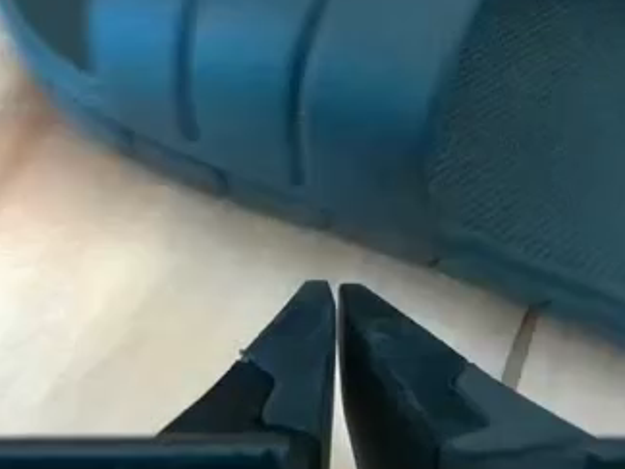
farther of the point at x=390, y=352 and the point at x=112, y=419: The point at x=112, y=419
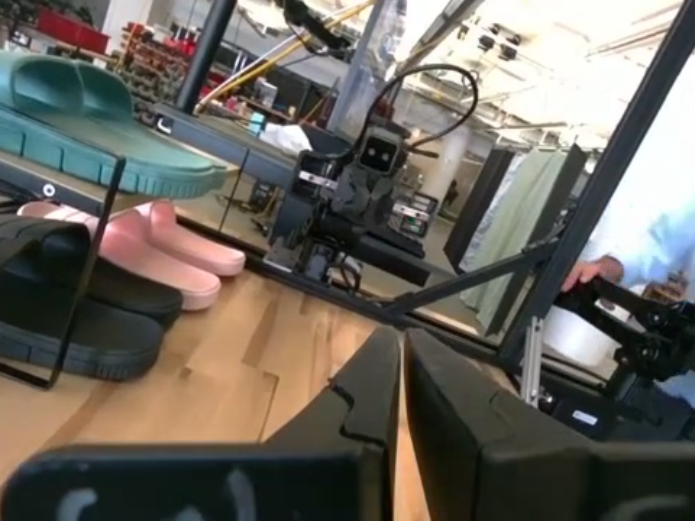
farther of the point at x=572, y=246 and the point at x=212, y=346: The point at x=572, y=246
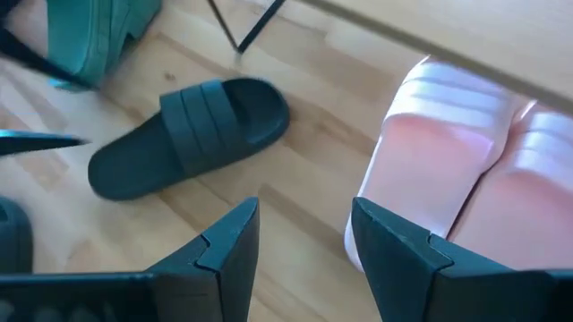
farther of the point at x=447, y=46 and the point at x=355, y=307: The point at x=355, y=307
